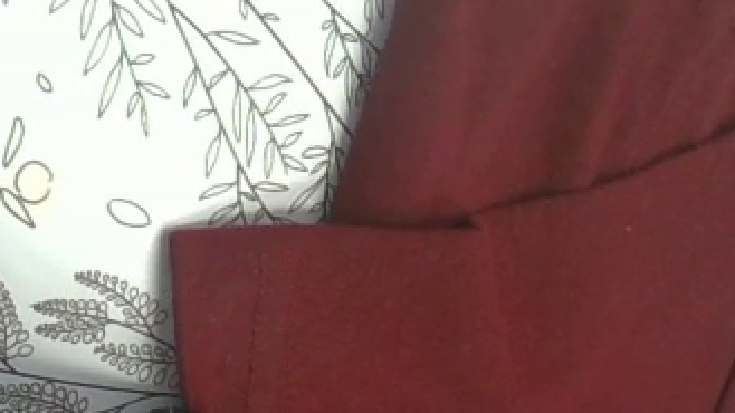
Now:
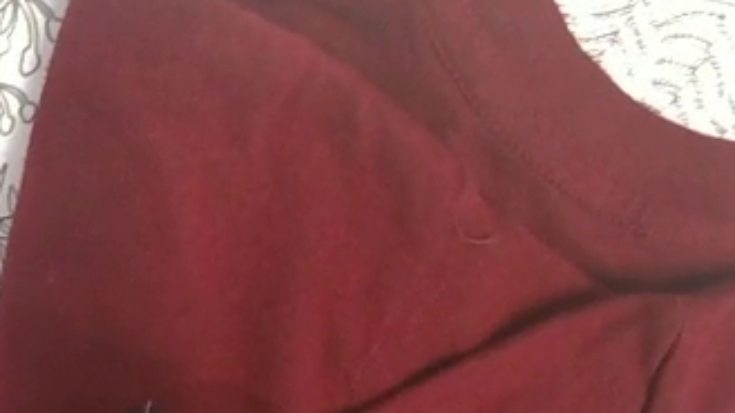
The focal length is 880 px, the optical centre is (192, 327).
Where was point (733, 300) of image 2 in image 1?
out of view
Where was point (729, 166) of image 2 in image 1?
out of view
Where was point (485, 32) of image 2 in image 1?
out of view
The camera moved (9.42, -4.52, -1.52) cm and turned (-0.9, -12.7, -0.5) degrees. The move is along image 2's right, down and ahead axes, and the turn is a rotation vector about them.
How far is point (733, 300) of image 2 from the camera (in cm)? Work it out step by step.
Match in image 1: out of view, so can't triangulate
Estimated depth ≈ 19.1 cm
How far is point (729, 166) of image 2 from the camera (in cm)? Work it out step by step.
Match in image 1: out of view, so can't triangulate
Estimated depth ≈ 18.9 cm
